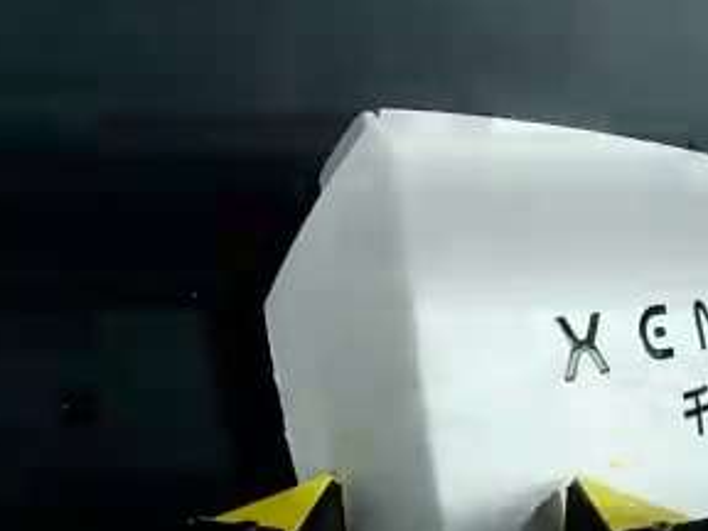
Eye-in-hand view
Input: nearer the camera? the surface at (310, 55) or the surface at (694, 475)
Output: surface at (694, 475)
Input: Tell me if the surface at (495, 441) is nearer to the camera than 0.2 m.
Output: Yes
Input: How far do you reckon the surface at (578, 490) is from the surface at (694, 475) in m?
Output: 0.051
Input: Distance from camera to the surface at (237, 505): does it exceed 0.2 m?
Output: No
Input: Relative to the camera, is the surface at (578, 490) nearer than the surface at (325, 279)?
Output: Yes
